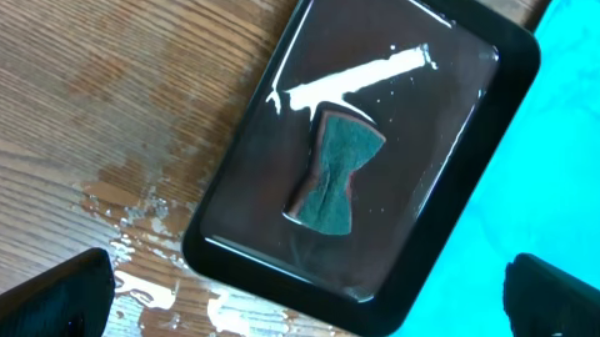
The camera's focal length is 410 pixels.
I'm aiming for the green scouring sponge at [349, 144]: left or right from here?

right

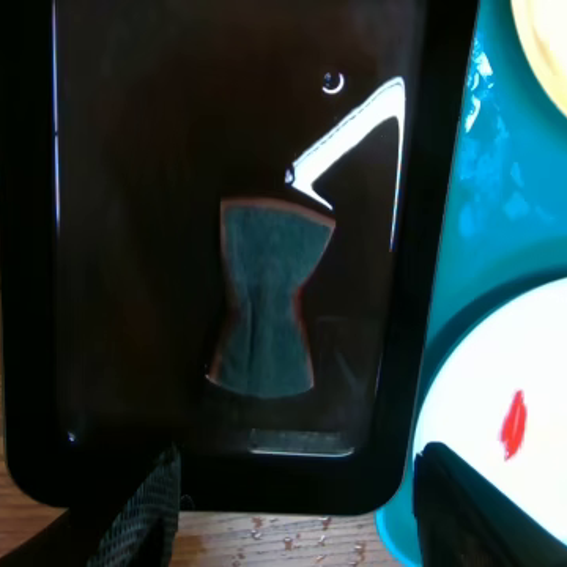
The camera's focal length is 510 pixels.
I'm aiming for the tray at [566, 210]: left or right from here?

right

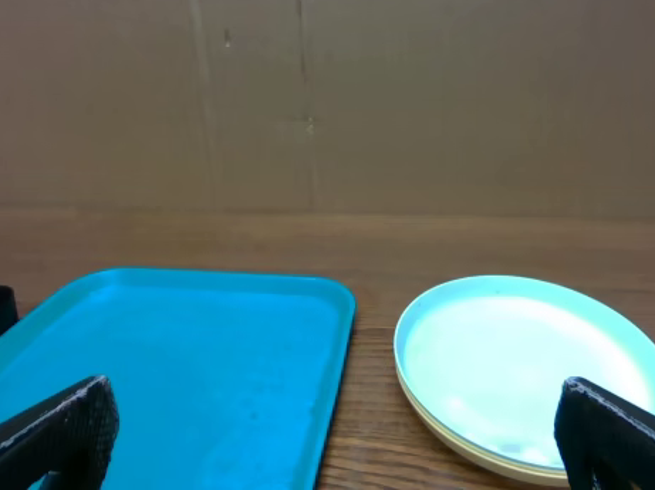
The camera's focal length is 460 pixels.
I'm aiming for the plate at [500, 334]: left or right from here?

right

